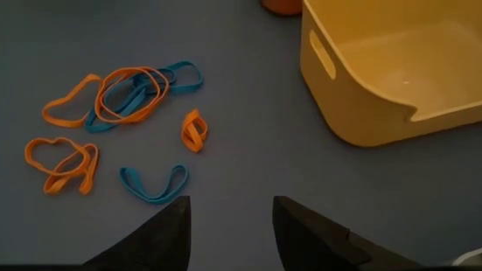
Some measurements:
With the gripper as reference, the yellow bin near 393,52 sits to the right.
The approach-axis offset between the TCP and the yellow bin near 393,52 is 0.205 meters.
